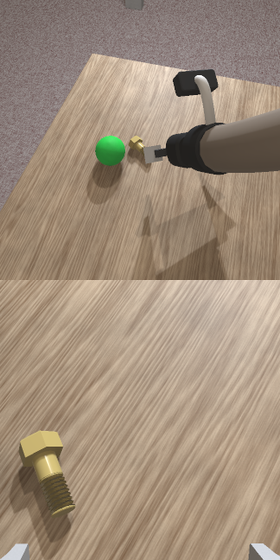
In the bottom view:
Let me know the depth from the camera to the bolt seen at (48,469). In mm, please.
181 mm
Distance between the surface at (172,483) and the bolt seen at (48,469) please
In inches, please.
3 in
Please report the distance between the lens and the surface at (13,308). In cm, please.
25 cm
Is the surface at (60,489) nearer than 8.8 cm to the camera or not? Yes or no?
no
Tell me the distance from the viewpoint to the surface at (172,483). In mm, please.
193 mm
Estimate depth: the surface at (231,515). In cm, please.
18 cm
